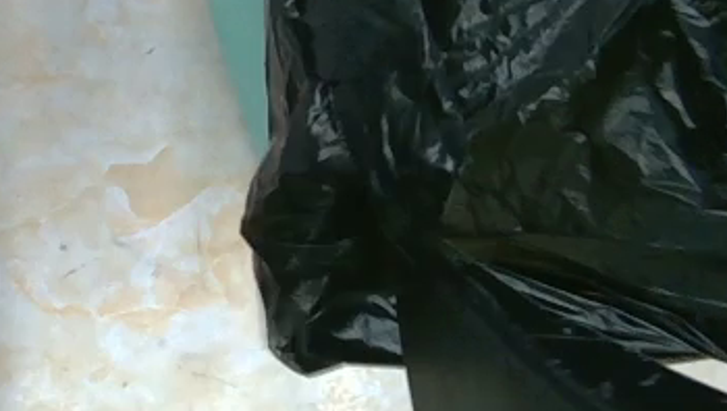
front-most of pixel column 620, row 368, pixel column 647, row 175:
pixel column 620, row 368
closer to viewer pixel column 640, row 223 vs pixel column 408, row 1:
pixel column 408, row 1
pixel column 680, row 102 observed depth:
14.4 cm
pixel column 329, row 243 camera depth:
13.1 cm
